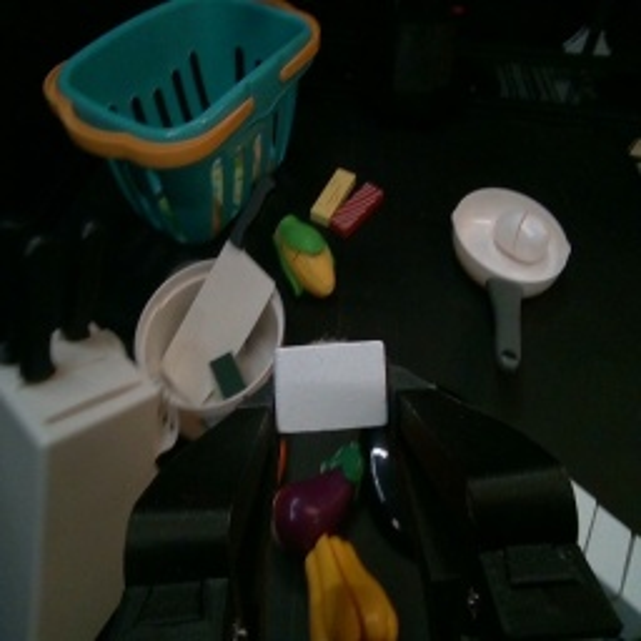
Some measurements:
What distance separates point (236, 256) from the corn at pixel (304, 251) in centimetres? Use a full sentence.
The straight-line distance between point (236, 256) and the corn at pixel (304, 251) is 7.4 cm.
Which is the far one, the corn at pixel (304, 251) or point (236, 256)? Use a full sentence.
In terms of distance to the camera, between the corn at pixel (304, 251) and point (236, 256) the larger belongs to the corn at pixel (304, 251).
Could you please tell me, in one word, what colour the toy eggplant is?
Purple
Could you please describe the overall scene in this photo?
A robot gripper is holding a small white block above a dark surface scattered with toy kitchen items. Around it are a basket with a contrasting rim, a pan, a container with a toy knife in it, a knife block and several pieces of play food. The lighting is quite dim.
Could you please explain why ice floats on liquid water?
Ice floats because water expands as it freezes, making ice less dense than liquid water.
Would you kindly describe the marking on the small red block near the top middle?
The red block has lighter stripes running across it.
